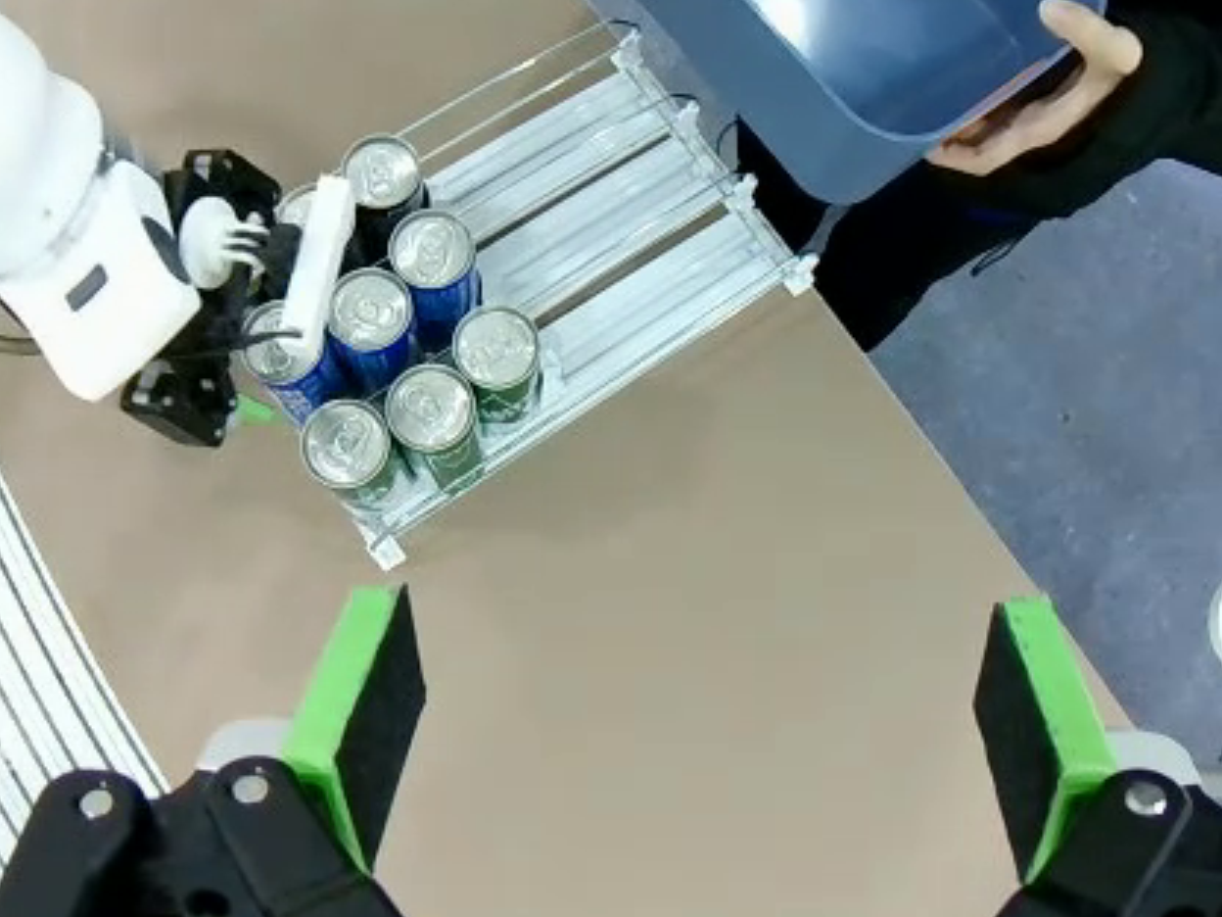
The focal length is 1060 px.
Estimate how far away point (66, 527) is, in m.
0.667
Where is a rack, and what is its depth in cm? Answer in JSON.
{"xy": [618, 236], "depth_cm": 78.9}
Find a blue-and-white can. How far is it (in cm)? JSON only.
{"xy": [371, 310], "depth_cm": 60.5}
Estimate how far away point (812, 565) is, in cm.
73.7
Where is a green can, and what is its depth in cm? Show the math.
Location: (430, 401)
Endpoints: (392, 432), (473, 423)
Size in the image = √((473 - 392)² + (432 - 423)²) = 81 px
True size ≈ 4.8 cm
Distance = focal length · true size / size in the image = 1060 · 4.8 / 81 = 62.8 cm
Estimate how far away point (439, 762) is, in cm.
66.0
